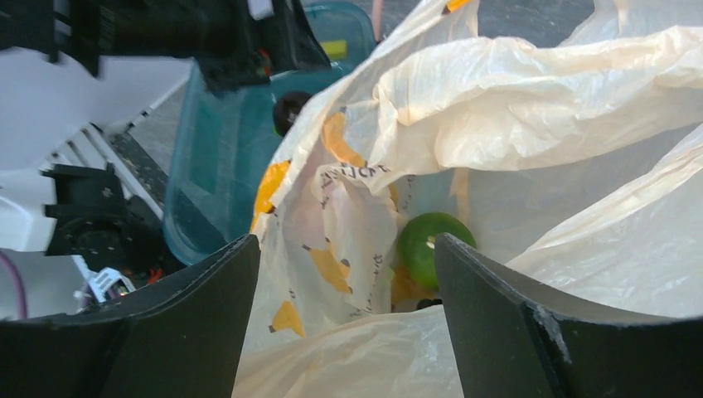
The lateral offset of the green fruit from the gripper fingertips is 0.078 m right.
The forward distance from the fingertips along the gripper's pointing direction to the green fruit is 0.118 m.
Right now, the bag seen at (x=511, y=134) is 0.123 m from the gripper tips.
